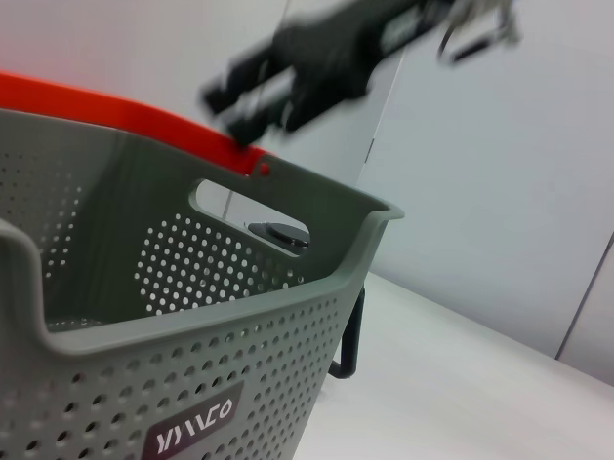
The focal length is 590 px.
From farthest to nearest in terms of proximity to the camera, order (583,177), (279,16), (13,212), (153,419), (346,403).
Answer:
1. (583,177)
2. (279,16)
3. (346,403)
4. (13,212)
5. (153,419)

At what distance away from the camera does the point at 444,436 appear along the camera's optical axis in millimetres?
532

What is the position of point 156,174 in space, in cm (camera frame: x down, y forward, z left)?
(-4.4, 47.5, 12.0)

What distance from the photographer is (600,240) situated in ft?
2.867

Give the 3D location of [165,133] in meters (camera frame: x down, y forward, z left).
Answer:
(-0.077, 0.470, 0.112)

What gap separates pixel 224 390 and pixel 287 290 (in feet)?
0.165

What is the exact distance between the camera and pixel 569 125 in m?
0.877

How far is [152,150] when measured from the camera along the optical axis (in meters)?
0.473

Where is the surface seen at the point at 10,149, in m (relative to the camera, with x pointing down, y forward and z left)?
(-0.054, 0.400, 0.199)

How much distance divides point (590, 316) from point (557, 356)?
78 millimetres

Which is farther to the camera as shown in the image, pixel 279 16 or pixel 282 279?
pixel 279 16

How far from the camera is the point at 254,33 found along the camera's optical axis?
0.610m

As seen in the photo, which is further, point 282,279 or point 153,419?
point 282,279

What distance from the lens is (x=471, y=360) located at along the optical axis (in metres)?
0.748

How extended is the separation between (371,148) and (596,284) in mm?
402

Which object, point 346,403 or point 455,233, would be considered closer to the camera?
point 346,403

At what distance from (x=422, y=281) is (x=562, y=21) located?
44.0 cm

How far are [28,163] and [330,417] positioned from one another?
0.306 metres

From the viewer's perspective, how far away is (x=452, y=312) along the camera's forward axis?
0.928 metres

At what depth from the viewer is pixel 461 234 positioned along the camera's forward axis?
3.143 feet

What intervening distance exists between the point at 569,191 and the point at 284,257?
609mm

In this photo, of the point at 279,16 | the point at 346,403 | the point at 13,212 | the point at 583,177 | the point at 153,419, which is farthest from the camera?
the point at 583,177

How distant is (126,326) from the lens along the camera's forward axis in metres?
0.183
